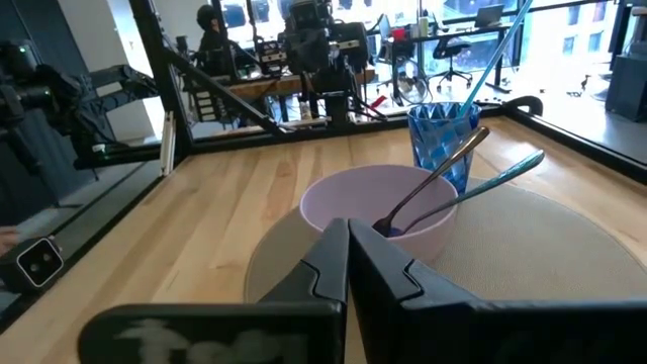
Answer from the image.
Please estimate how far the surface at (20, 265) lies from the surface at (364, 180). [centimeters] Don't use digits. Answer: thirty-nine centimetres
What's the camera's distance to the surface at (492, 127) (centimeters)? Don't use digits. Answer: sixty-six centimetres
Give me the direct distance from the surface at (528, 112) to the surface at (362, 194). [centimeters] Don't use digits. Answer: forty-nine centimetres
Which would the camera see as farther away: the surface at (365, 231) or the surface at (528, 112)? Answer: the surface at (528, 112)
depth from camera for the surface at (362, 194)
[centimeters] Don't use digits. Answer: thirty-eight centimetres
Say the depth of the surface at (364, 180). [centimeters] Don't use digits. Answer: thirty-eight centimetres
